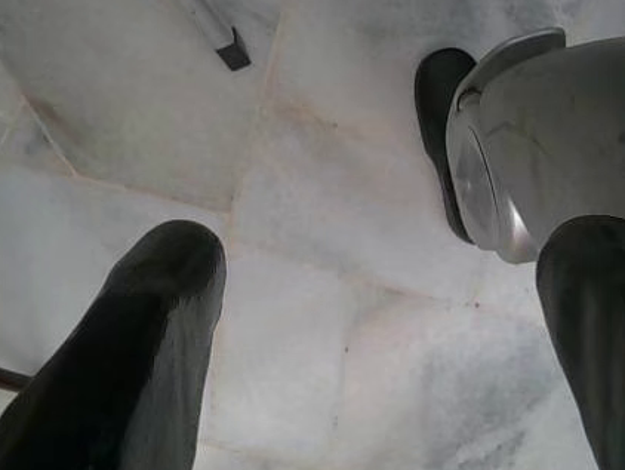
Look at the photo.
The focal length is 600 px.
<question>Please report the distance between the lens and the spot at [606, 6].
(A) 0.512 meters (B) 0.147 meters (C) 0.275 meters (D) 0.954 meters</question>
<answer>A</answer>
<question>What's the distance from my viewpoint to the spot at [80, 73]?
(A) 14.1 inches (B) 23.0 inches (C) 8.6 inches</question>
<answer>B</answer>
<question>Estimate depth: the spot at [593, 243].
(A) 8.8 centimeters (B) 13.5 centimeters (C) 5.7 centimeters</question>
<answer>A</answer>
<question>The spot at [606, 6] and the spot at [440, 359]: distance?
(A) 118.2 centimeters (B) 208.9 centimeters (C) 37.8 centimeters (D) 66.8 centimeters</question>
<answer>C</answer>
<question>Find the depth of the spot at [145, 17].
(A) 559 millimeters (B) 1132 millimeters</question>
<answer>A</answer>
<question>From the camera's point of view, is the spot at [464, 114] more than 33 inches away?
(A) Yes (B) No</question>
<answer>B</answer>
